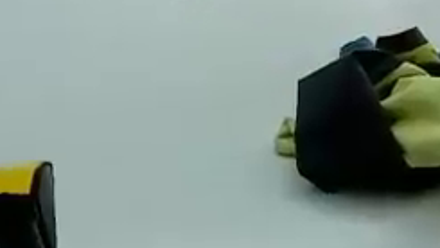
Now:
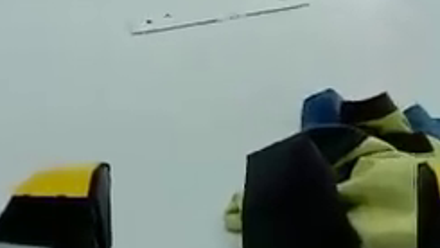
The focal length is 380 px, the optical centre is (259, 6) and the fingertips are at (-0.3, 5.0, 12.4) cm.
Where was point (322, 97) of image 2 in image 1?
[357, 44]
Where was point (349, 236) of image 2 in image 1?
[393, 147]
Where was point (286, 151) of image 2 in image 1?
[333, 74]
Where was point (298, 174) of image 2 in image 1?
[345, 95]
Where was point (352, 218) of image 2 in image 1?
[395, 131]
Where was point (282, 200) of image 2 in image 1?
[331, 121]
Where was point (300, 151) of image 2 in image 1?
[347, 73]
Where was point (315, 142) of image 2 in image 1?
[359, 63]
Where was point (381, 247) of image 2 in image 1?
[422, 155]
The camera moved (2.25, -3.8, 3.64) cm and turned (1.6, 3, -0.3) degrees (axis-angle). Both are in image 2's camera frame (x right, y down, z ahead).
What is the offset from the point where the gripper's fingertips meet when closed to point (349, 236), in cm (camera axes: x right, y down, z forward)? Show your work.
Match in image 1: (393, 147)
Lens distortion: too large to triangulate
Estimated depth ≈ 19.8 cm
Right of the camera ≈ 5.5 cm
Down from the camera ≈ 14.1 cm
From the fingertips = (right, down, depth) - fingertips = (5.5, 14.1, 19.8) - (-0.3, 5.0, 12.4) = (5.8, 9.1, 7.4) cm
Between the fingers? no
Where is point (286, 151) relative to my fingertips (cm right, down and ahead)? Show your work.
Match in image 1: (333, 74)
Lens distortion: too large to triangulate
Estimated depth ≈ 23.4 cm
Right of the camera ≈ 1.8 cm
Down from the camera ≈ 9.4 cm
From the fingertips = (right, down, depth) - fingertips = (1.8, 9.4, 23.4) - (-0.3, 5.0, 12.4) = (2.1, 4.4, 11.0) cm
Between the fingers? no
